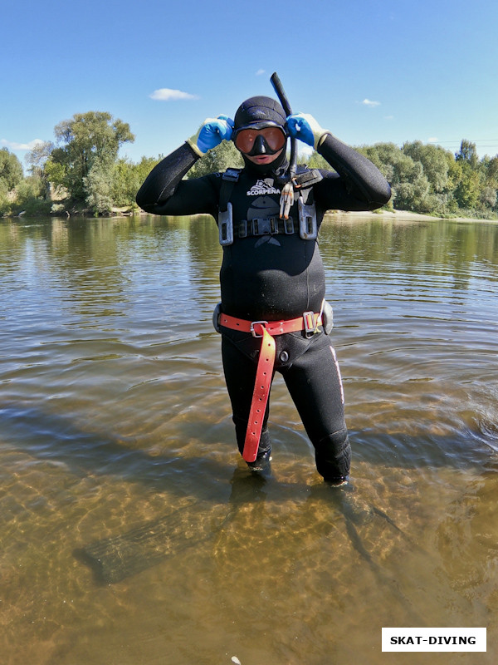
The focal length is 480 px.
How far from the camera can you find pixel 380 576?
265cm

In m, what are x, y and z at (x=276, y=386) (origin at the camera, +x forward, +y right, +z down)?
(5.61, 0.33, 0.63)

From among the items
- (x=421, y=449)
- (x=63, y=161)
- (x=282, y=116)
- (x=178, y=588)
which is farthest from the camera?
(x=63, y=161)

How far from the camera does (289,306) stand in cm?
305

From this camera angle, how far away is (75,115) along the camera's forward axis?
200 ft

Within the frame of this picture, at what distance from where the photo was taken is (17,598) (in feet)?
8.23

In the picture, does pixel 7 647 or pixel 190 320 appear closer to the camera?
pixel 7 647

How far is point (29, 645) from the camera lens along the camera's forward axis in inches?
88.4

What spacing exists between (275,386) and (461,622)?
11.3 ft

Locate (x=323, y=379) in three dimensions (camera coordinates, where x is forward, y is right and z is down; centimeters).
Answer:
(312, 48, 31)

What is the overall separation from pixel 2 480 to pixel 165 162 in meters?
2.64

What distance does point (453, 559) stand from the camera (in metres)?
2.74

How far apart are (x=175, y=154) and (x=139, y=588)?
8.66 ft

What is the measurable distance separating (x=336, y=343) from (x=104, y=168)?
205 feet

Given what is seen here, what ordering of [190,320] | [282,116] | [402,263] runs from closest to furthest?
[282,116], [190,320], [402,263]

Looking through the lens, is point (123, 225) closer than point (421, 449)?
No

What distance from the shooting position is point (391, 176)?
240 feet

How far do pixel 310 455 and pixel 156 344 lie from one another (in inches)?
143

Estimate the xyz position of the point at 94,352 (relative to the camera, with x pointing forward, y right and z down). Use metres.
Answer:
(6.63, -2.14, 0.27)

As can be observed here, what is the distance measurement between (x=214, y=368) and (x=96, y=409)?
5.36ft

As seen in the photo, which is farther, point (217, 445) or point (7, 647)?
point (217, 445)

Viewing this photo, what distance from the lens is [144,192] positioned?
3178mm

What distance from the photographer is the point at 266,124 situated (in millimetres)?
2910
